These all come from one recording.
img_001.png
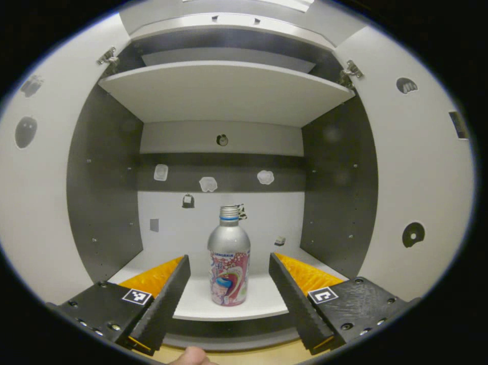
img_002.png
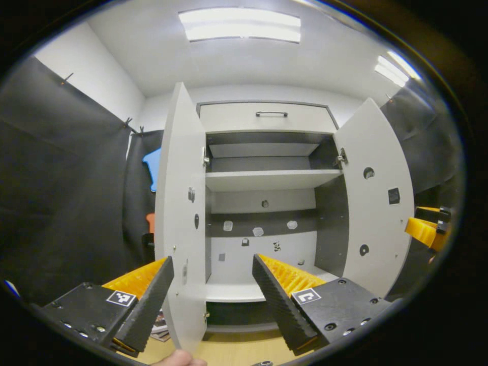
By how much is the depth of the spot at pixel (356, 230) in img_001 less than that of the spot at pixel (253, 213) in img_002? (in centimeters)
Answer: 42.9cm
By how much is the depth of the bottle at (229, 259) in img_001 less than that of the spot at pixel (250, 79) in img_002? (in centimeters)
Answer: 168.9cm
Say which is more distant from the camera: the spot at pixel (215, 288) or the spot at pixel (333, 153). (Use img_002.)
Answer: The spot at pixel (333, 153)
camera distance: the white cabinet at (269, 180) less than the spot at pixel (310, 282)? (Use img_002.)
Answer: No
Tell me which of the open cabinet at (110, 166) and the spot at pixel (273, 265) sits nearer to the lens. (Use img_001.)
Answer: The spot at pixel (273, 265)
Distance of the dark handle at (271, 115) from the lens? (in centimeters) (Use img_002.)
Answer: About 53.0cm
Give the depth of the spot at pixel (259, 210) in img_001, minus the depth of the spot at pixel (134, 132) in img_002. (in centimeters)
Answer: -54.6cm
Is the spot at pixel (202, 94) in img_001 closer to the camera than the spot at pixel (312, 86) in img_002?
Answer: Yes
